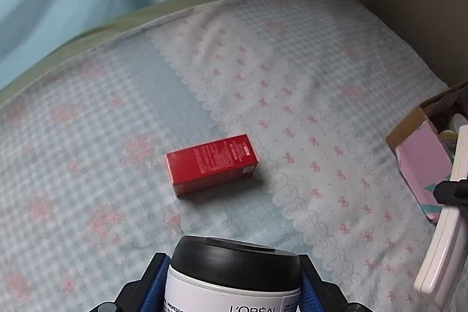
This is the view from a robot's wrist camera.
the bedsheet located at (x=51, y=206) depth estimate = 30cm
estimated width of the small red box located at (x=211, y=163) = 5cm
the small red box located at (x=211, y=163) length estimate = 10cm
